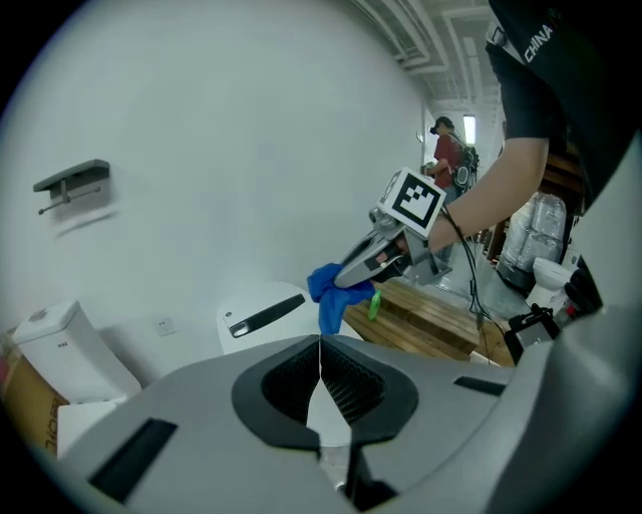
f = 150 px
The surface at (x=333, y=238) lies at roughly 93.9 centimeters from the camera.
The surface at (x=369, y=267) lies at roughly 20.4 centimeters from the camera.
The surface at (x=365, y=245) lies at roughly 25.5 centimeters from the camera.
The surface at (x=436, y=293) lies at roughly 111.2 centimeters from the camera.
